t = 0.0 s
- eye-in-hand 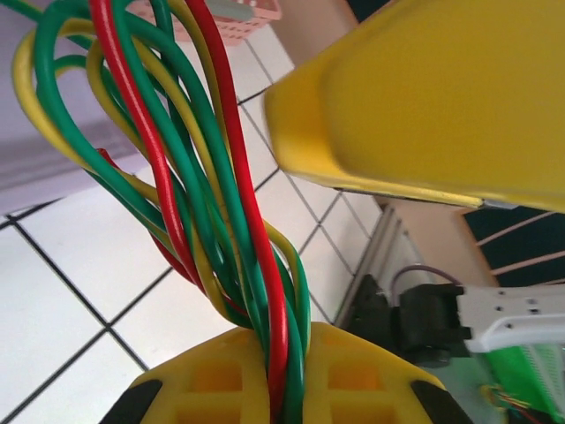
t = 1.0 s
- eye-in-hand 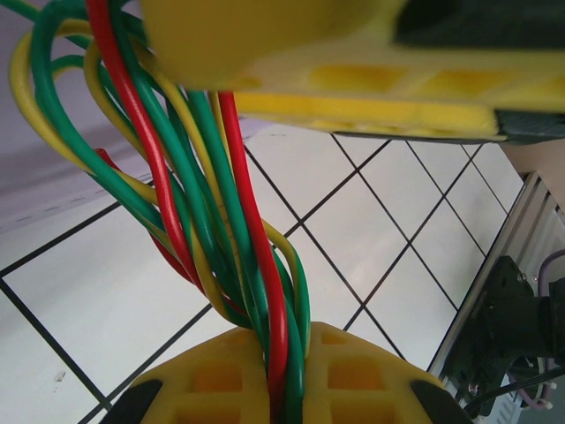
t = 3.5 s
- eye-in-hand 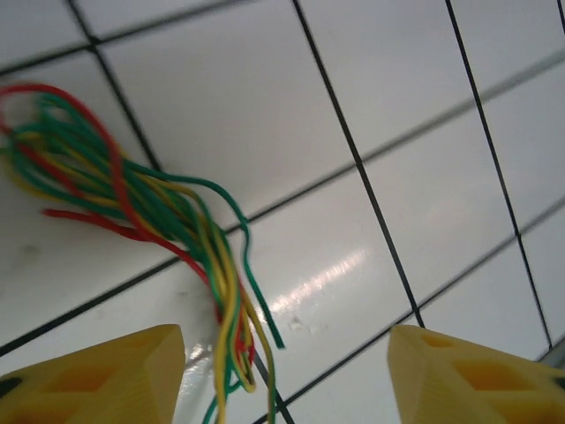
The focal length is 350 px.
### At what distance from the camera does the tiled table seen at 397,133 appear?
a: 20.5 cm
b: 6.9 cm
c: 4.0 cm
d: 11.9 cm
a

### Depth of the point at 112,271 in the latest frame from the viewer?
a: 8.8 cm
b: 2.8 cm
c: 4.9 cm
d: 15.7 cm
d

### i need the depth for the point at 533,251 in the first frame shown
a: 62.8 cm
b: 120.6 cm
a

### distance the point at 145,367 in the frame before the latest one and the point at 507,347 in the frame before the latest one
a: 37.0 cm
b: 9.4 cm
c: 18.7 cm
a

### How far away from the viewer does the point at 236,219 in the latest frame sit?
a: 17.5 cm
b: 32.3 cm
a

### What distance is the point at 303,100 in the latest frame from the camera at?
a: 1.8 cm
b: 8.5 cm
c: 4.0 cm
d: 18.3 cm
d

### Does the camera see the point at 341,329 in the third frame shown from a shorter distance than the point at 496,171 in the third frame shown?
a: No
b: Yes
b

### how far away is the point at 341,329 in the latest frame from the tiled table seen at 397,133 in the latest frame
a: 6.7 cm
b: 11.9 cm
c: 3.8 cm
b

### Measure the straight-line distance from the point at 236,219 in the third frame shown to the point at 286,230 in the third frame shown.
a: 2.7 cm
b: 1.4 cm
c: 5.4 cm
a

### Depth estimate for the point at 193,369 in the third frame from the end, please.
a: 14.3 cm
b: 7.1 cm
b

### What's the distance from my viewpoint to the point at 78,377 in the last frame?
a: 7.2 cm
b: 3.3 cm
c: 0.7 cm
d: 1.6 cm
a

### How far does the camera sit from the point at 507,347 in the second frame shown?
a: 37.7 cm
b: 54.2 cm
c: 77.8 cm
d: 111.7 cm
a

